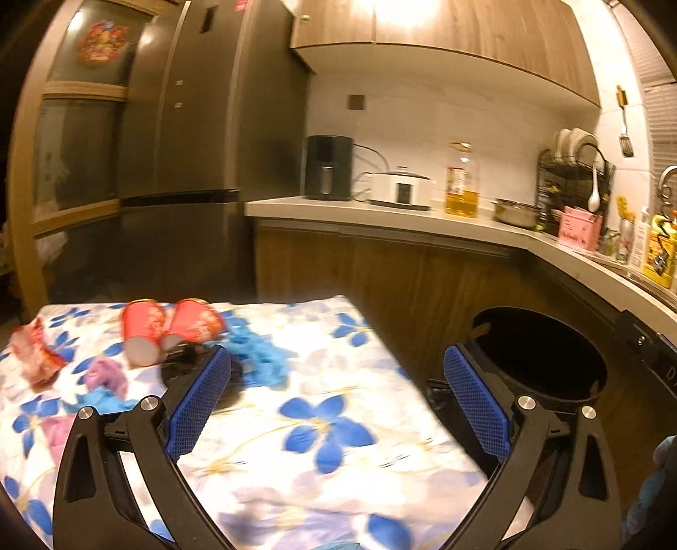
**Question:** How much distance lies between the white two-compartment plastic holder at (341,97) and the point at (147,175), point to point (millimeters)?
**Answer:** I can't tell, because I don't see any white two-compartment plastic holder.

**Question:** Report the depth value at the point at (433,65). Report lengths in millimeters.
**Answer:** Roughly 869 millimeters.

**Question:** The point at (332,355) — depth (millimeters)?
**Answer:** It's about 370 millimeters away.

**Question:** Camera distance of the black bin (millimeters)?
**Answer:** 319 millimeters or so.

